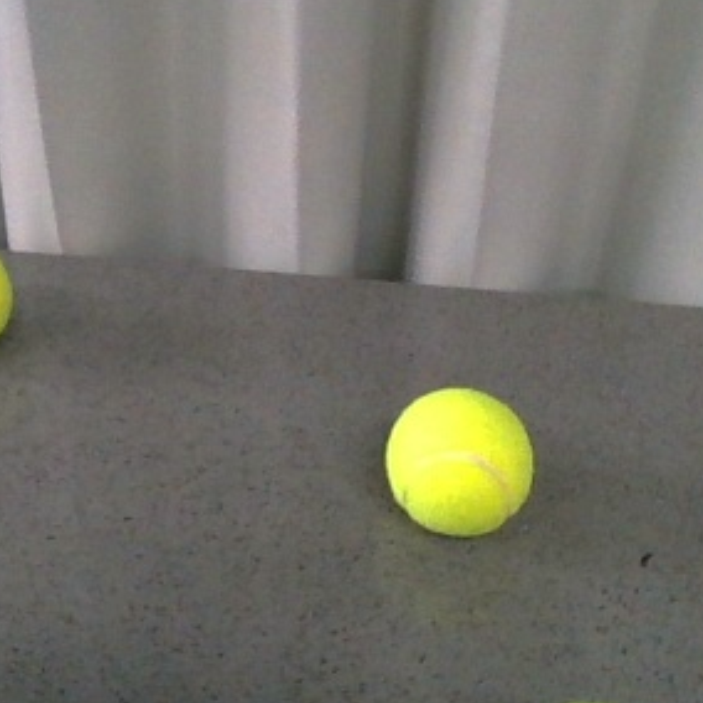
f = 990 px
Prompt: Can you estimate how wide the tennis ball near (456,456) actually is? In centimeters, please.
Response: 6.7 cm

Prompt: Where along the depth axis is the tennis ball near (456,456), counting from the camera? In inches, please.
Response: 17.5 in

